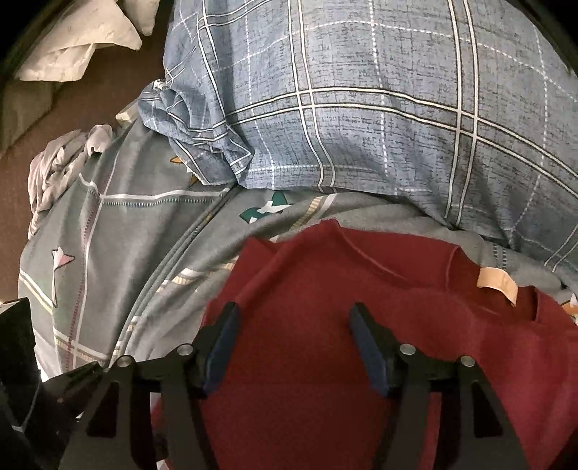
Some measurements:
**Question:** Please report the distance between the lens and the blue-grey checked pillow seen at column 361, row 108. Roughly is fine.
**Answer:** 16 cm.

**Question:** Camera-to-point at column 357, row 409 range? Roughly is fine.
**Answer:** 9 cm.

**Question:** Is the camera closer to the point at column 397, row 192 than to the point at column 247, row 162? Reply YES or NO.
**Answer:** YES.

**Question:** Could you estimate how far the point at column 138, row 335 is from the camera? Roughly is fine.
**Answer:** 18 cm.

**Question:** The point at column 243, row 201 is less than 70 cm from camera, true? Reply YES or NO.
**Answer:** YES.

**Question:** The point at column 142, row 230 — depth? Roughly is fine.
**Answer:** 23 cm.

